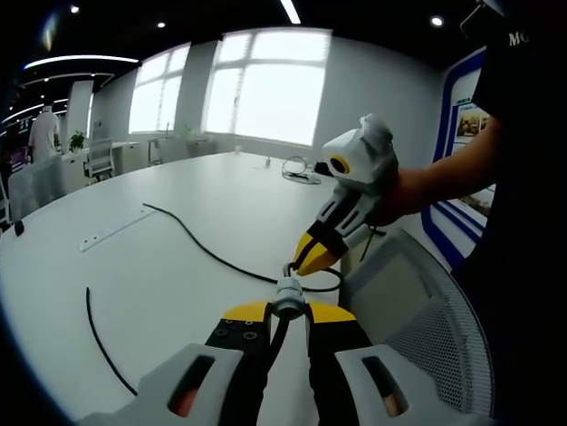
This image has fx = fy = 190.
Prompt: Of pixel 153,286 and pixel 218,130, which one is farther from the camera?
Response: Pixel 218,130.

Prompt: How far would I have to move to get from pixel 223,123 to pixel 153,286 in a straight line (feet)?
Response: 9.5 ft.

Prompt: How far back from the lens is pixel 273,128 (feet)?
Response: 8.0 ft.

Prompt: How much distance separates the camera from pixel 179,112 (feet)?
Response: 9.0 ft.

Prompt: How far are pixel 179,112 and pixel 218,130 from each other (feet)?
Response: 3.2 ft.

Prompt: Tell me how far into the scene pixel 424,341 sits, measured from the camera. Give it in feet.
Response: 0.5 ft.

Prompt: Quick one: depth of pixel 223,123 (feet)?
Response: 8.6 ft.

